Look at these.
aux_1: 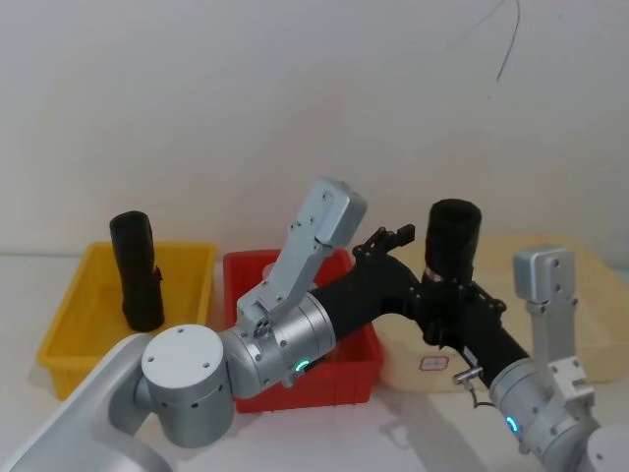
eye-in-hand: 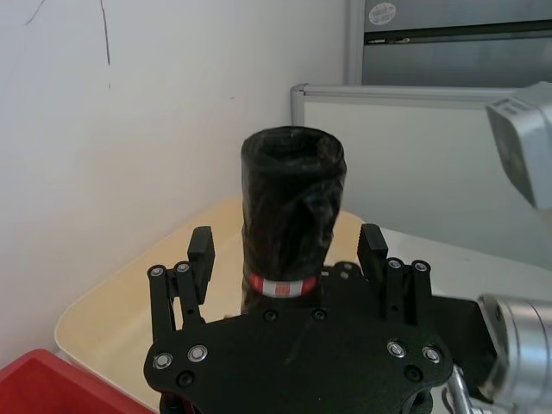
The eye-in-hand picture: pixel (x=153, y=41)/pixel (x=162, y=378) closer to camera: pixel (x=162, y=378)
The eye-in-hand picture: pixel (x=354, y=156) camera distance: 74.9 centimeters
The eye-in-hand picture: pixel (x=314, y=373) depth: 9.9 centimeters
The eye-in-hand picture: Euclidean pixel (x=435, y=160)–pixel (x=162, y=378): 67.7 centimeters
